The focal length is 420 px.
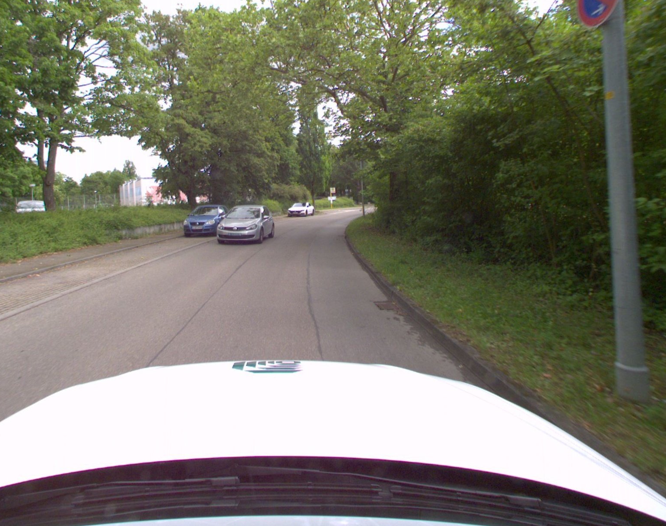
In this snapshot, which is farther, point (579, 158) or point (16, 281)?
point (16, 281)

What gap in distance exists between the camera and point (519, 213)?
7.87 m

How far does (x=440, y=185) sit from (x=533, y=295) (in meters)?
4.06

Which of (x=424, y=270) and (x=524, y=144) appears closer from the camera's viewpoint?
(x=524, y=144)

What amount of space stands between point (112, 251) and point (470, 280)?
34.6 feet

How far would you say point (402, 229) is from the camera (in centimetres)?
1596

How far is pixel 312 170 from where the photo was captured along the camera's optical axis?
4600cm

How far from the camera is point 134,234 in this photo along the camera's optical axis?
56.0ft

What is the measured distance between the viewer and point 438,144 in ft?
32.5

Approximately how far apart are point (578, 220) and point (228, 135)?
78.8 feet

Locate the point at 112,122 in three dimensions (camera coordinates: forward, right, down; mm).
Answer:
(18728, -11054, -6850)

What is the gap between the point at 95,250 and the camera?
12.9 meters

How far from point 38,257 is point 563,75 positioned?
513 inches

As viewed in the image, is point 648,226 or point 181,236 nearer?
point 648,226

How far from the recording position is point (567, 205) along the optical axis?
732 cm

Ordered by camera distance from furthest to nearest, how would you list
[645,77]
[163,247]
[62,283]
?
[163,247] → [62,283] → [645,77]

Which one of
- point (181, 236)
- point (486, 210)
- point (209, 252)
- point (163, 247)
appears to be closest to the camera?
point (486, 210)

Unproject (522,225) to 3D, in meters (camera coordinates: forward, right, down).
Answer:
(7.52, 3.03, -0.66)

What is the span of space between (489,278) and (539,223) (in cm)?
204

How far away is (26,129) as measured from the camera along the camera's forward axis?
11.2m

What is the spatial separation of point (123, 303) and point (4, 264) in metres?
6.26

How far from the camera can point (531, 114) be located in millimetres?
8285

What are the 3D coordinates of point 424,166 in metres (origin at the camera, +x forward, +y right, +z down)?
(11.57, 2.36, -2.57)
